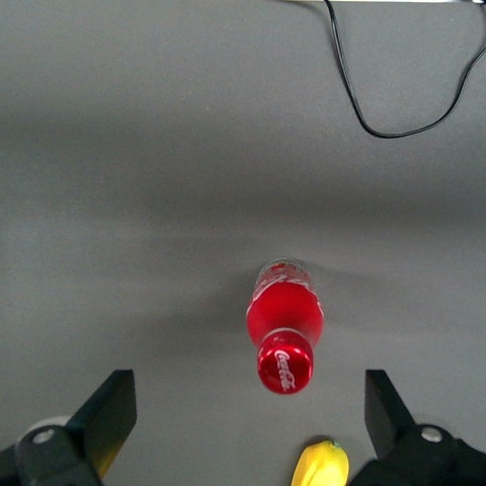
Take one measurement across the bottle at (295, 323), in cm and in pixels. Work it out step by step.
Physical size ≈ 4.5 cm
Endpoints: (249, 334), (323, 317)
Size in the image = √((323 - 249)² + (334 - 317)²) = 76 px
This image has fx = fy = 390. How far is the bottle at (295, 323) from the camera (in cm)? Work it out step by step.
Distance from the camera = focal length · physical size / size in the image = 390 · 4.5 / 76 = 23.1 cm
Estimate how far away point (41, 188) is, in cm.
35.7
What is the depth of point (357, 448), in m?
0.38
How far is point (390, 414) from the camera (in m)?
0.11
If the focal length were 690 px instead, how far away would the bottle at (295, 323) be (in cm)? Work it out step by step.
Distance from the camera = focal length · physical size / size in the image = 690 · 4.5 / 76 = 40.9 cm
